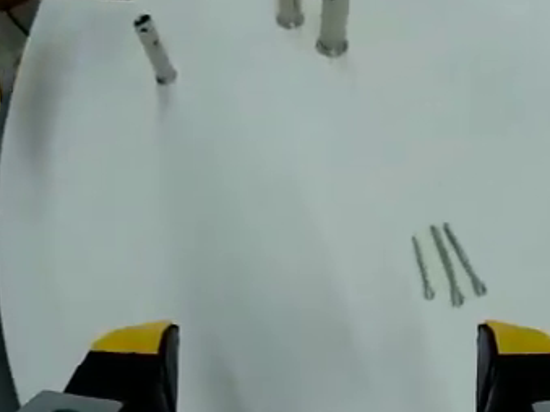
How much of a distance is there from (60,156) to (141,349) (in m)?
0.234

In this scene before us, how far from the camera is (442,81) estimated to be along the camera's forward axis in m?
0.238

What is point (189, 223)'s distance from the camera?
8.44 inches

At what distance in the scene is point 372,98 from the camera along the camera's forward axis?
23.6cm

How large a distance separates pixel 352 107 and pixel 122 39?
23.1 cm

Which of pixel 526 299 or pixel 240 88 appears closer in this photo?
pixel 526 299

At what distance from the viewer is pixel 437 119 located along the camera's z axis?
22.7 cm

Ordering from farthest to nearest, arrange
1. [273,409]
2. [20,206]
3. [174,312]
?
[20,206], [174,312], [273,409]

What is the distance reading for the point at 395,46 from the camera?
0.835 ft

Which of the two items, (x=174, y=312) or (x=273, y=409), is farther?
(x=174, y=312)

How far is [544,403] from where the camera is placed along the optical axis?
0.042 m

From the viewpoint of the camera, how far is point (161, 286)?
0.202 metres

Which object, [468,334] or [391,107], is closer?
[468,334]

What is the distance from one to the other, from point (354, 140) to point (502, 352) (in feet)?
0.594

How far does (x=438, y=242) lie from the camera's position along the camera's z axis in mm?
196

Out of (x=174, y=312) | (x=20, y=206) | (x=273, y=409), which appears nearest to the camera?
(x=273, y=409)

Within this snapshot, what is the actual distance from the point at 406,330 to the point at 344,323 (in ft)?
0.120

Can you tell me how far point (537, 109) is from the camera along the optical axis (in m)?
0.223

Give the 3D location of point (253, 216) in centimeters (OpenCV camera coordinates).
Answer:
(-1.3, 0.7, 21.2)

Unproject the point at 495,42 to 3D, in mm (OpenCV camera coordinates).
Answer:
(208, -154, 252)

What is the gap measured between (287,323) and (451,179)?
14.1 cm

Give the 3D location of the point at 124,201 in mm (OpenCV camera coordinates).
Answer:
(-105, -1, 223)

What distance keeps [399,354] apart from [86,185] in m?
0.239
